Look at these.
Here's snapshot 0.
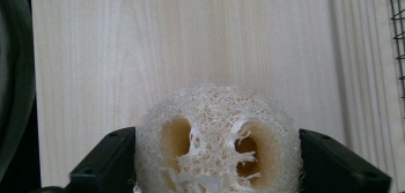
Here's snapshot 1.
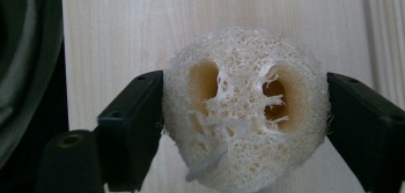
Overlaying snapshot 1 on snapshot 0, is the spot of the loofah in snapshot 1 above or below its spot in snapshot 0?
Above.
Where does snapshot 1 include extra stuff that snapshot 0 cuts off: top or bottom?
Bottom.
